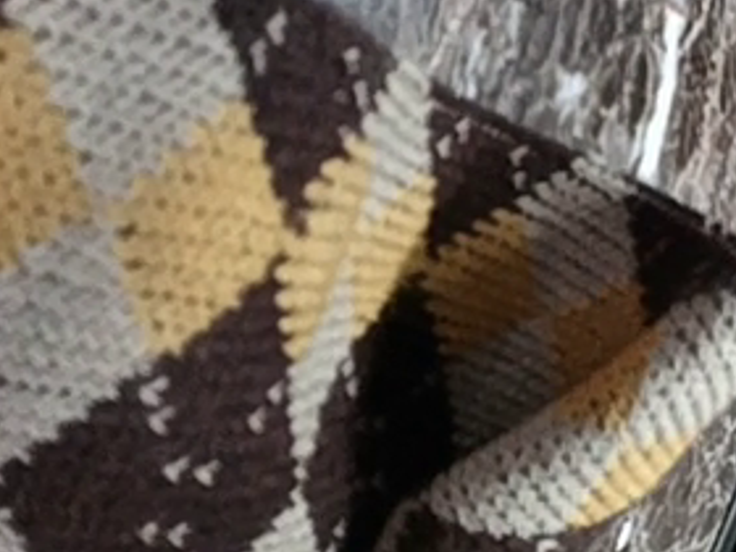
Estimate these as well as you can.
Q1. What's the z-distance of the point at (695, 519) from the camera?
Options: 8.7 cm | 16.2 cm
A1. 16.2 cm

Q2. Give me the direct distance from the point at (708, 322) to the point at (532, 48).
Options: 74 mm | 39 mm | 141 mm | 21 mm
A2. 39 mm

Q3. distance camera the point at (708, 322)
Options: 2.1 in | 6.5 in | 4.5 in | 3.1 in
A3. 3.1 in

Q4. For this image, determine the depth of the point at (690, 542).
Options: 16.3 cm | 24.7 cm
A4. 16.3 cm

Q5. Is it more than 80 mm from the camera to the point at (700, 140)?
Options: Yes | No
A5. Yes

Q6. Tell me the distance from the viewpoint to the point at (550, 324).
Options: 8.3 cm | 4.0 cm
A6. 8.3 cm

